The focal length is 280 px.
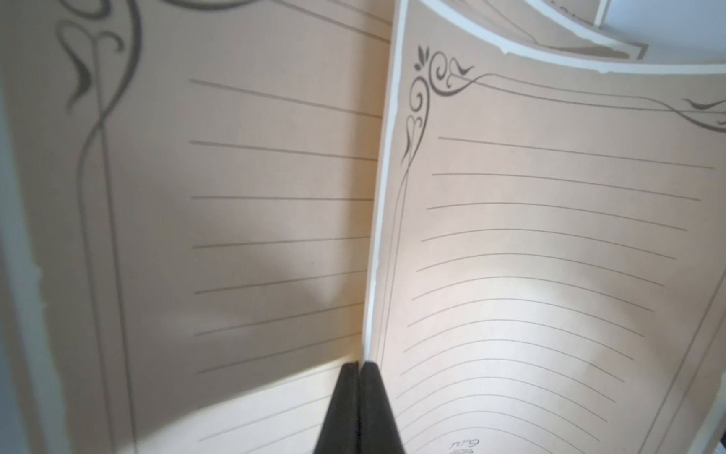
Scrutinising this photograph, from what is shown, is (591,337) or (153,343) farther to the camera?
(591,337)

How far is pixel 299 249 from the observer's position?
85mm

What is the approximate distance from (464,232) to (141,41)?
0.360 feet

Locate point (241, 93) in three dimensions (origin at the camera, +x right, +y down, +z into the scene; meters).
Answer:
(-0.028, -0.029, 0.064)

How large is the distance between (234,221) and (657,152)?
0.537 feet

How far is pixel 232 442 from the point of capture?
9.4 cm

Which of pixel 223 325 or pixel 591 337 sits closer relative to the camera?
pixel 223 325

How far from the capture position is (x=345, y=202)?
0.291ft

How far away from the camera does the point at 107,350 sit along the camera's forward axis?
68 mm

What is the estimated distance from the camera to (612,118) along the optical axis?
0.114 m

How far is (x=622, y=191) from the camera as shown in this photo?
0.400 feet

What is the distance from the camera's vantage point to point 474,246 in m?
0.119

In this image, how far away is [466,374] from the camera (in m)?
0.142

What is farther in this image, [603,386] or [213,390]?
[603,386]

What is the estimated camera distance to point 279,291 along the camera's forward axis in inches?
3.38

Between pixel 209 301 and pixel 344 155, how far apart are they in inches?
2.10

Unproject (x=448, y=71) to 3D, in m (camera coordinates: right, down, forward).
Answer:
(0.027, -0.047, 0.089)

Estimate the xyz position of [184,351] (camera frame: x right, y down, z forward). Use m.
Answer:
(-0.048, 0.031, 0.077)

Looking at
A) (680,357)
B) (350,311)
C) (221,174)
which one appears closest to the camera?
(221,174)

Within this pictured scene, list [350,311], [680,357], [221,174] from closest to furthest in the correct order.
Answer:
[221,174] → [350,311] → [680,357]

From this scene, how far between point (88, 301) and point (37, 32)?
0.049 metres

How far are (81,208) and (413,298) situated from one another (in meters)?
0.101

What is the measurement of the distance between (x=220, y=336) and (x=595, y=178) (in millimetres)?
153
